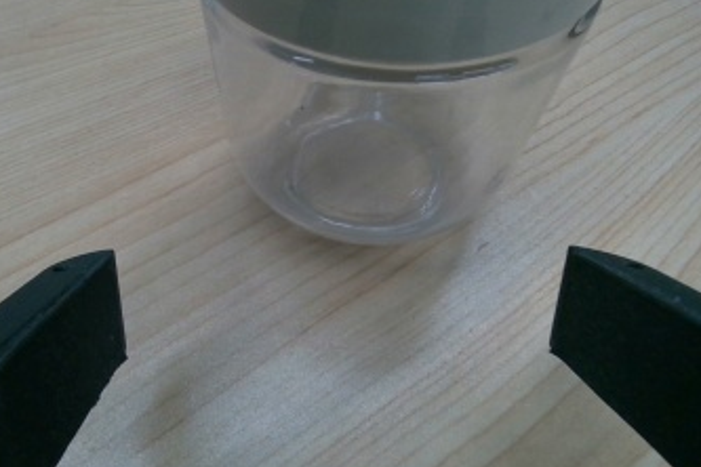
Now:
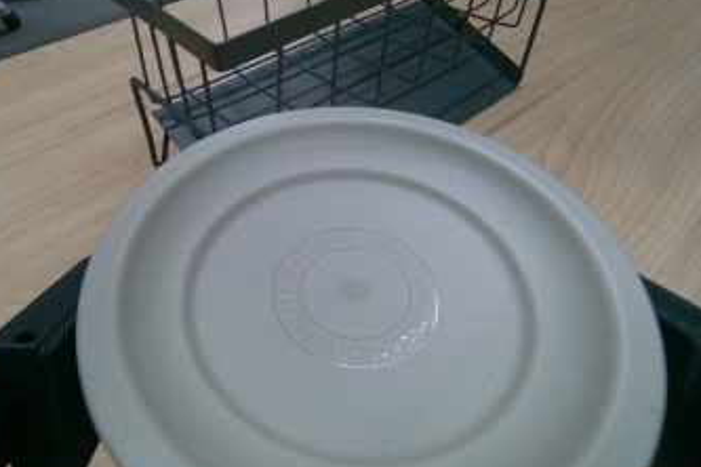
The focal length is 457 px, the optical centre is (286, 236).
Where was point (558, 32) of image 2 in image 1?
out of view
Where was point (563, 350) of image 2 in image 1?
out of view
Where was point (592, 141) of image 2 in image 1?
out of view
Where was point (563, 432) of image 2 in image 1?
out of view
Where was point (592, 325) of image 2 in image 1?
out of view
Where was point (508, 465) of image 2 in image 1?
out of view
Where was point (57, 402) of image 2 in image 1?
on the gripper
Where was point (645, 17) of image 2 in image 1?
out of view
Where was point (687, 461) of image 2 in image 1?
out of view
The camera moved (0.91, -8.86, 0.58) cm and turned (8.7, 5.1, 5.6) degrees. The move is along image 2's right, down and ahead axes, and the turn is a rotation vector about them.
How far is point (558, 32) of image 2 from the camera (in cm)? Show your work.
Same point in image 1: out of view, so can't triangulate
Depth by eye ≈ 35.9 cm
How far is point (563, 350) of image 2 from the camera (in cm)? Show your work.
Same point in image 1: out of view, so can't triangulate
Depth by eye ≈ 6.6 cm
